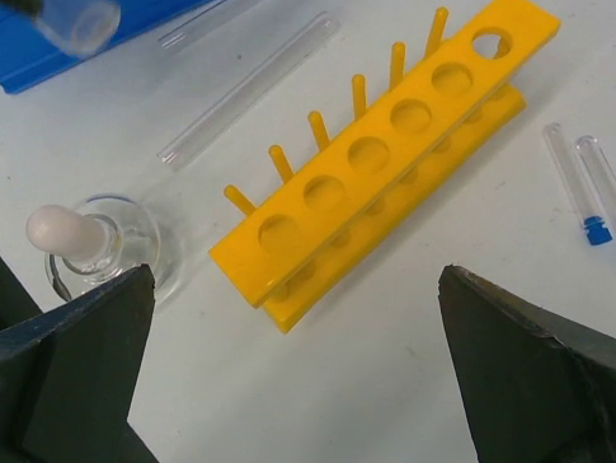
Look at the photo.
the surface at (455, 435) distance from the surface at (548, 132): 212 millimeters.
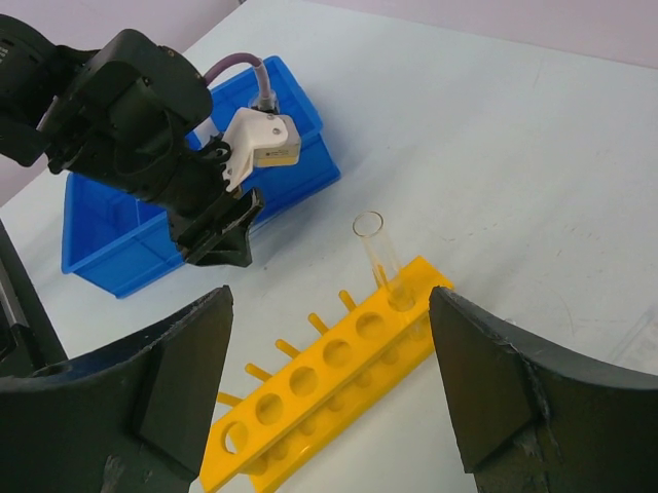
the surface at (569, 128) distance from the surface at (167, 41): 809 millimeters.
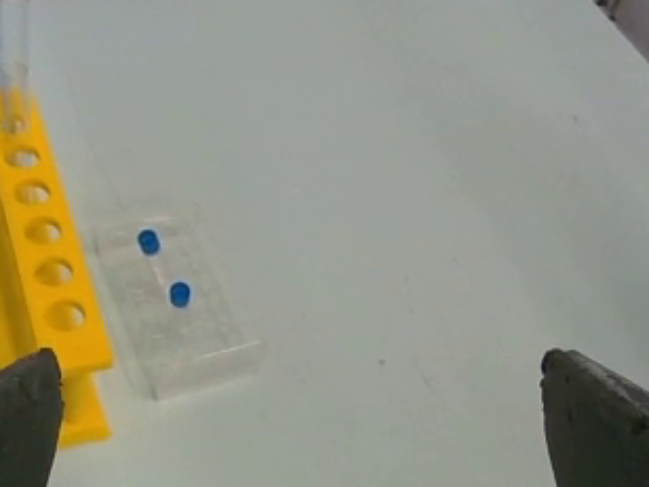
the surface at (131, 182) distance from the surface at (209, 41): 206 millimeters.
